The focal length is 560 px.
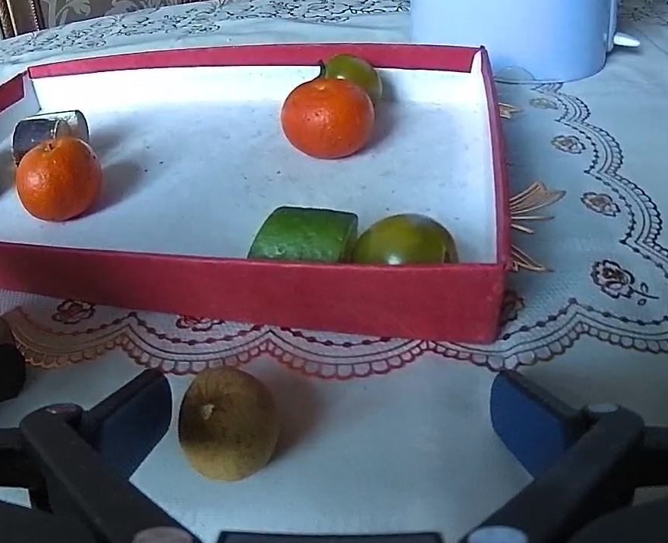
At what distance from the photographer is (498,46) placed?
1.126 ft

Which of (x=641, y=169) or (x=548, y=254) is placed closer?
(x=548, y=254)

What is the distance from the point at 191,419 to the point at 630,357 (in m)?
0.133

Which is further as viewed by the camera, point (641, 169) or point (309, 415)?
point (641, 169)

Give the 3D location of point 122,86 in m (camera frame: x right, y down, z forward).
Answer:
(-0.139, -0.120, 0.343)

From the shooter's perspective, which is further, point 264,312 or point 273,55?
point 273,55

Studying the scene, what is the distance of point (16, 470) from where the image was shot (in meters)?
0.078

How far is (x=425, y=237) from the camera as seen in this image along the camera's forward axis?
17.3 cm

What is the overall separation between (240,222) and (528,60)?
230mm

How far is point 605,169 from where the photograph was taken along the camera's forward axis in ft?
0.822

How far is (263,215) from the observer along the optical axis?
0.238 m

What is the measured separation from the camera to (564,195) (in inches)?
9.29

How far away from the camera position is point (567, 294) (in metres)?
0.189

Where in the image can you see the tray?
[164, 283]

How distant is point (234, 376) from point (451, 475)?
63 mm

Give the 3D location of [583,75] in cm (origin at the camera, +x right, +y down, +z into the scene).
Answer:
(17.2, -13.2, 35.0)

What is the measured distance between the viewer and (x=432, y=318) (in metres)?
0.172

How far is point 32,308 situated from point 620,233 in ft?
0.782
